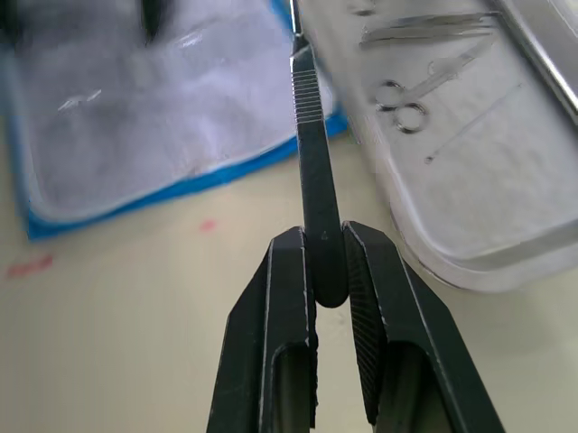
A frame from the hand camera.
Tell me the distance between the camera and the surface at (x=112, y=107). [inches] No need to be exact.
That's 8 inches.
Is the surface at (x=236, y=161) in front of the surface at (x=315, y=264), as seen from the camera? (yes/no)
no
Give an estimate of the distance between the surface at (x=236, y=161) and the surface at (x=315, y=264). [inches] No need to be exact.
I'd say 5 inches.
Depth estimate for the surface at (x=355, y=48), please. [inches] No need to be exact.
The surface at (x=355, y=48) sits about 10 inches away.
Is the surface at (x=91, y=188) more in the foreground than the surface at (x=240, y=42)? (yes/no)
yes
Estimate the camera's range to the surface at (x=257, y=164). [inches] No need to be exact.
The depth is 8 inches.
